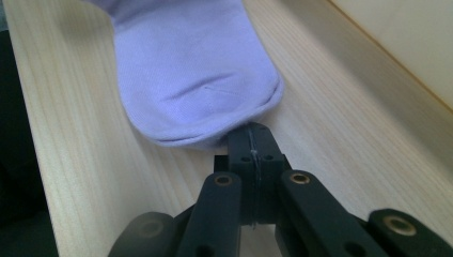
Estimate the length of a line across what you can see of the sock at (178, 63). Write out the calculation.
Real span ≈ 8.0 cm
Edges: (118, 84), (257, 37)
Apparent span = √((257 − 118)² + (84 − 37)²) = 147 px
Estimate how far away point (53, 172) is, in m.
0.12
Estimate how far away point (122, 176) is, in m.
0.11
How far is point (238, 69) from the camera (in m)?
0.12
